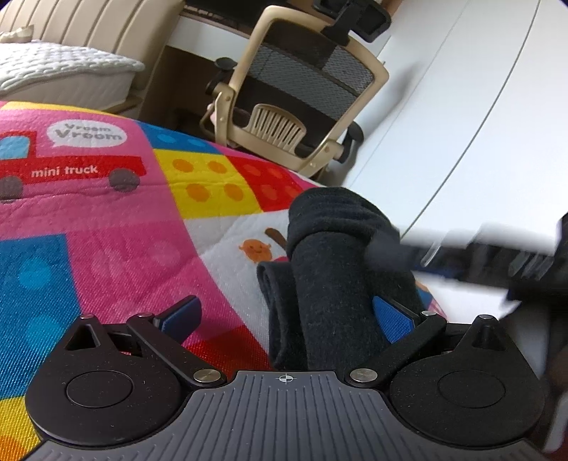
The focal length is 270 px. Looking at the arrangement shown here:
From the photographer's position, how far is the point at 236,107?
0.808 metres

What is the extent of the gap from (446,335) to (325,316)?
0.198 feet

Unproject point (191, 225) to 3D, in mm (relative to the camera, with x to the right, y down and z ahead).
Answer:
(-73, -7, 200)

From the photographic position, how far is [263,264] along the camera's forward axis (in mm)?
186

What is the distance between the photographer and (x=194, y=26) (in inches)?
31.68

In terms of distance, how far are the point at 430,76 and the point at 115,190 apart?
0.874 meters

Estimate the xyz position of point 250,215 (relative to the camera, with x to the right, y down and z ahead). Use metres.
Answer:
(-0.033, -0.017, 0.250)

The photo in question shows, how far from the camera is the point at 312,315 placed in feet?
0.428

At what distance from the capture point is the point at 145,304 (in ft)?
0.438

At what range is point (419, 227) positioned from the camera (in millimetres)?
546

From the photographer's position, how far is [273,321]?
161 millimetres

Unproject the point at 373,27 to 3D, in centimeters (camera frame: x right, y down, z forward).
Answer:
(27.5, -64.2, 61.2)

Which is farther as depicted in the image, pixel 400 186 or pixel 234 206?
pixel 400 186

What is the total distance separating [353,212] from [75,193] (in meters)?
0.196

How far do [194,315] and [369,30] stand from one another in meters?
0.885

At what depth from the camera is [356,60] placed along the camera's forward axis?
66.5 cm

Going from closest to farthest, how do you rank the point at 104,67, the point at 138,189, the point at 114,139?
the point at 138,189 < the point at 114,139 < the point at 104,67

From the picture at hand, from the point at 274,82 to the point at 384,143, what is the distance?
0.410m

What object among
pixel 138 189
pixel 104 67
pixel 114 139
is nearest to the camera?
pixel 138 189

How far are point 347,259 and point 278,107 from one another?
807 mm

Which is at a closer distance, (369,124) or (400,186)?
(400,186)

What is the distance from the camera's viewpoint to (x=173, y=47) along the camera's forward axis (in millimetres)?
855

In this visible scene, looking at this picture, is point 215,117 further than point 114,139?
Yes
